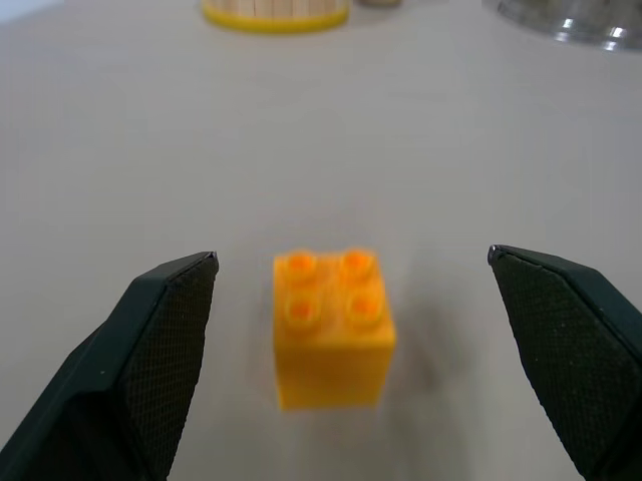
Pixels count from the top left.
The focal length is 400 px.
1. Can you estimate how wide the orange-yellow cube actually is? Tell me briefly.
33 millimetres
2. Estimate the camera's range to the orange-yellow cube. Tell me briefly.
The orange-yellow cube sits about 107 millimetres away.
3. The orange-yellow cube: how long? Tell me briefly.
Roughly 49 millimetres at its longest.
